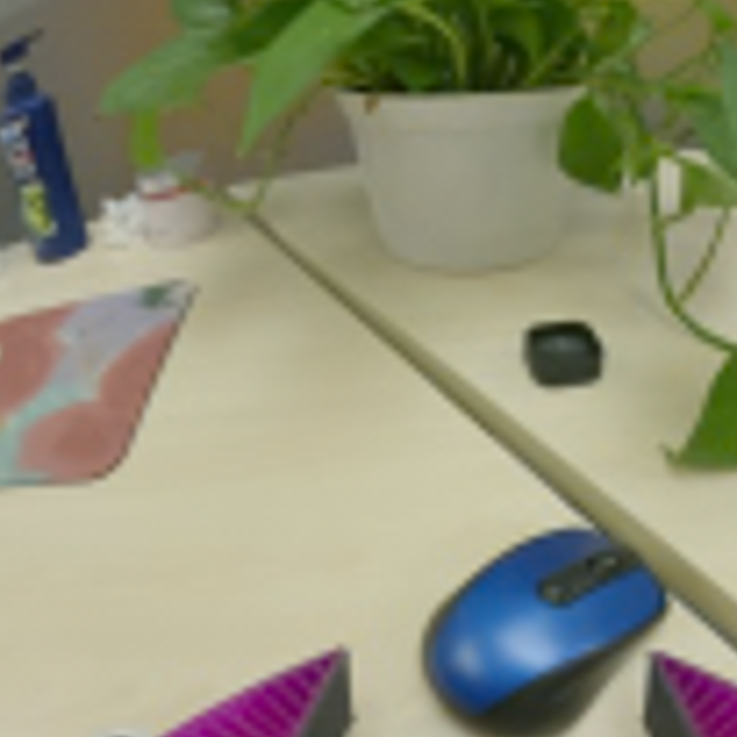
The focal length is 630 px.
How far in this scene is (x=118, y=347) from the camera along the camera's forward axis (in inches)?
16.64

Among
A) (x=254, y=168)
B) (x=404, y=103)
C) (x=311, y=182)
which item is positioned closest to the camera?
(x=404, y=103)

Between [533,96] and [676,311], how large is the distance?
0.511 ft

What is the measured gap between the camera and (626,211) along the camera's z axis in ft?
1.64

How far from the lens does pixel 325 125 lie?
709 mm

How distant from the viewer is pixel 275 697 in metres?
0.13

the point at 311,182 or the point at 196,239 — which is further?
the point at 311,182

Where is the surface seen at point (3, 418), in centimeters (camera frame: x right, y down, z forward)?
(-26.1, 2.7, 38.3)

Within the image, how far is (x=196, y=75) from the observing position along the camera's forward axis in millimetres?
297

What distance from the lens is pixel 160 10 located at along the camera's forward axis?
2.011ft

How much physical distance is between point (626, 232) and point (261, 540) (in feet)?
1.21

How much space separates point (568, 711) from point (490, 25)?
1.133 feet

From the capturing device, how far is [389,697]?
0.20 m

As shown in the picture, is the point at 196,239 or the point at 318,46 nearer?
the point at 318,46

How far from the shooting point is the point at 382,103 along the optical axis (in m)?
0.34

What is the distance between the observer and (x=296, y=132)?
717 mm

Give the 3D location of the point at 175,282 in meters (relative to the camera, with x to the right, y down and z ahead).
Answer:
(-0.157, -0.070, 0.485)

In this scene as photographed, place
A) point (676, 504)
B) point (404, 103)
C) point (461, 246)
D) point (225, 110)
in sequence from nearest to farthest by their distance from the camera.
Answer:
point (676, 504) < point (404, 103) < point (461, 246) < point (225, 110)

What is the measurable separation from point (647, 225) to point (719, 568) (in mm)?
339

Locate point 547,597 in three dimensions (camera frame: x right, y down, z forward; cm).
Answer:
(5.6, 7.3, 18.5)

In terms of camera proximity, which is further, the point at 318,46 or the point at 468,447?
the point at 468,447

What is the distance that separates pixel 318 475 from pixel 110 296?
294mm

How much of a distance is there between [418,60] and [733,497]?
0.967 ft
